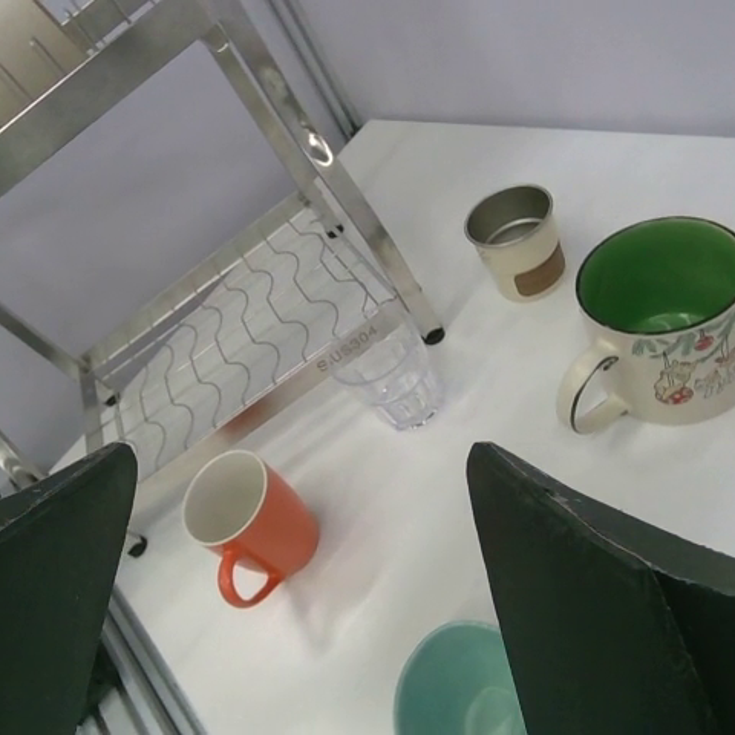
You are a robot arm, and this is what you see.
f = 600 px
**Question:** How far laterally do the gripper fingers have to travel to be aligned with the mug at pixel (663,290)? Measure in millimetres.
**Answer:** Right 264 mm.

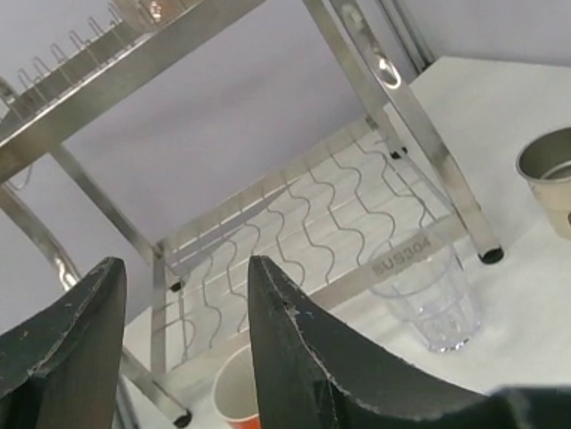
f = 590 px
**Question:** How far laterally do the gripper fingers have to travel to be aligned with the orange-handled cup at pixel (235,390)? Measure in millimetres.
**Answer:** Right 36 mm.

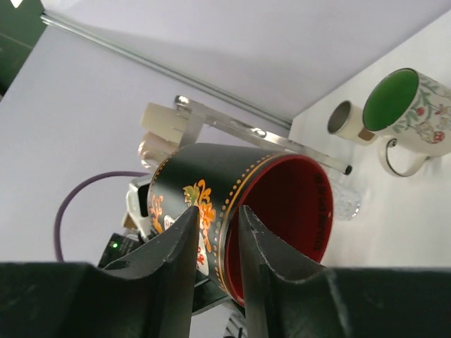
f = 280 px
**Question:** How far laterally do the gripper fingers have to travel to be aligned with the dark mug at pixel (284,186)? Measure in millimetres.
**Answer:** Right 48 mm.

